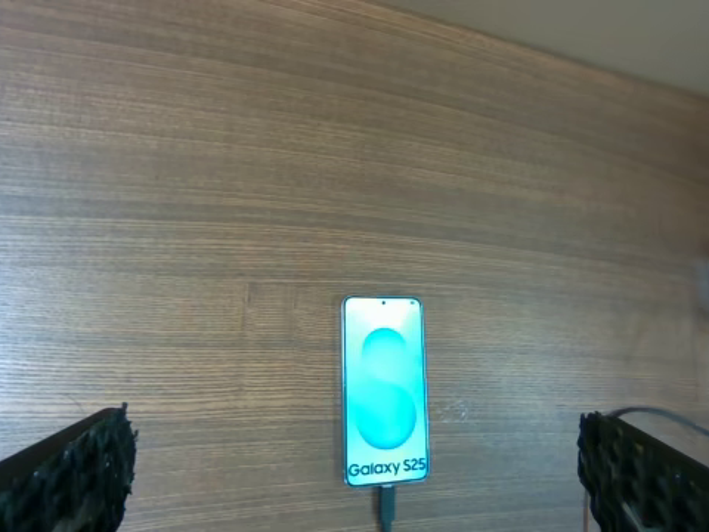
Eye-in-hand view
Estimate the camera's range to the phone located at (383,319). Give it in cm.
About 39.4 cm
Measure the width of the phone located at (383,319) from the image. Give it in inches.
About 2.7 in
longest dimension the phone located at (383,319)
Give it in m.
About 0.145 m
